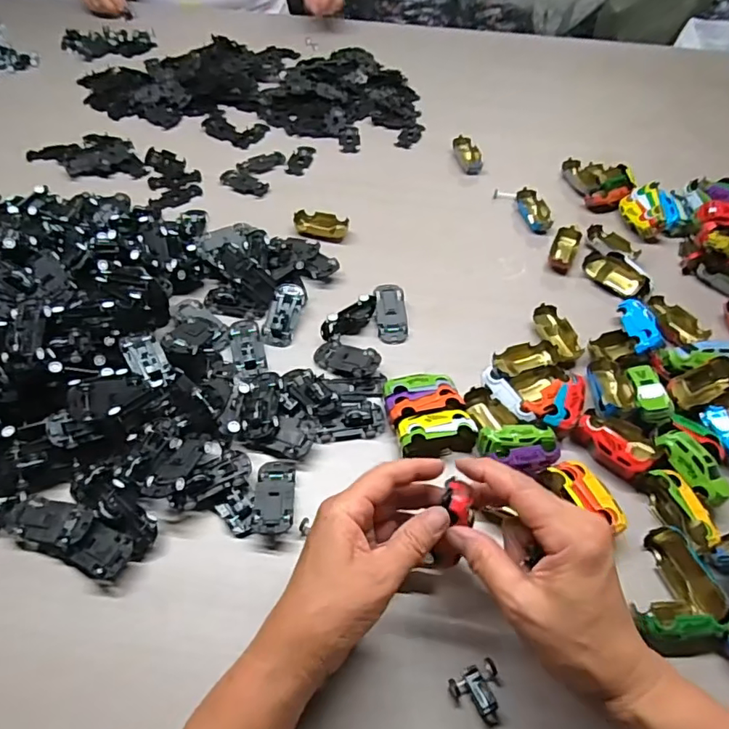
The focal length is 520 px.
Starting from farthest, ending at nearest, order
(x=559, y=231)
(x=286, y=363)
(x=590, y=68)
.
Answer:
1. (x=590, y=68)
2. (x=559, y=231)
3. (x=286, y=363)

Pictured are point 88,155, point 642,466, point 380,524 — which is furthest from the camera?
point 88,155

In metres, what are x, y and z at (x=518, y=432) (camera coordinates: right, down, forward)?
(0.124, 0.055, 0.419)

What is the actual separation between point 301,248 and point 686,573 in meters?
0.456

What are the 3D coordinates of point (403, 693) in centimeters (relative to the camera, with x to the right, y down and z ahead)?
(2.5, 21.1, 33.4)

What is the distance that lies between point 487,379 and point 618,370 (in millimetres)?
129

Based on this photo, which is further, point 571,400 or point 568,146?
point 568,146

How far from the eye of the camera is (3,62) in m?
0.839

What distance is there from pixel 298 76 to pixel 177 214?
329 mm

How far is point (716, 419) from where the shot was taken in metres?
0.445

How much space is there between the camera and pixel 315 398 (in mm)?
450

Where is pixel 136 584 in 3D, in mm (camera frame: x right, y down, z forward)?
(-163, 157, 371)

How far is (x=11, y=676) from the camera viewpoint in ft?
1.143

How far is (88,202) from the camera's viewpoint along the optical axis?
1.926 feet

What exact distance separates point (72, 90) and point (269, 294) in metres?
0.566

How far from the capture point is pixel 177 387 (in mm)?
442

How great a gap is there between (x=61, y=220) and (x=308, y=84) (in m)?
0.416

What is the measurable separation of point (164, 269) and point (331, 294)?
0.556 ft

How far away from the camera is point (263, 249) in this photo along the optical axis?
1.806 ft

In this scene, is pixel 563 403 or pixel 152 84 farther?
pixel 152 84

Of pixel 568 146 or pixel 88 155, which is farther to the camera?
pixel 568 146

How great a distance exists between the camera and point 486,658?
1.114ft

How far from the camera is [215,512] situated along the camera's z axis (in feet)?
1.320
